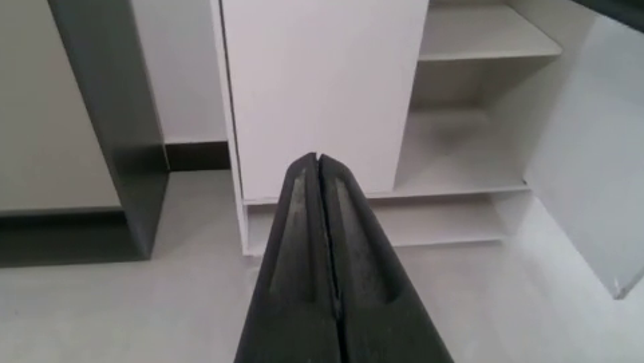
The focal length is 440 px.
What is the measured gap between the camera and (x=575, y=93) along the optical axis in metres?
0.658

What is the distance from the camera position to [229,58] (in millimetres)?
557

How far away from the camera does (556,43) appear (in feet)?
2.250

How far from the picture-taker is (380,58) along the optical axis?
23.18 inches

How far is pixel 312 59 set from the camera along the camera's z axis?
22.63 inches

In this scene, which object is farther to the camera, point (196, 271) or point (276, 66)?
point (196, 271)

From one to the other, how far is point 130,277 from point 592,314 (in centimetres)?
78.5

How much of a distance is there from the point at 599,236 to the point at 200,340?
0.608m

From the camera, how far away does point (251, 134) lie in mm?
633

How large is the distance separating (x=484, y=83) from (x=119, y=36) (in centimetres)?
68.3

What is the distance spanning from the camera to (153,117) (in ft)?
2.823

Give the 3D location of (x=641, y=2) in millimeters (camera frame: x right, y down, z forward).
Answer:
(241, -136, 356)

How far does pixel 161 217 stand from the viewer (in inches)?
33.94

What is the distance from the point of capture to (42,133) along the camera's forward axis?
585 millimetres

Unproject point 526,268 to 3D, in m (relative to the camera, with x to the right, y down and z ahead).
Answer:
(0.365, 0.157, 0.818)

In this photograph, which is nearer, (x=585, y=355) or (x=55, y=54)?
(x=55, y=54)

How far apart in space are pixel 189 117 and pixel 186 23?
194 mm

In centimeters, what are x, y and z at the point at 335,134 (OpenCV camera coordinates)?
(1.7, -6.9, 65.1)

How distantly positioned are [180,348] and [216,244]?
0.699 feet

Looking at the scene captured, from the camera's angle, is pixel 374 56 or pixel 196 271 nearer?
pixel 374 56

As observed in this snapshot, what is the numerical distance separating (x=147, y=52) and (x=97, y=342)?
520mm
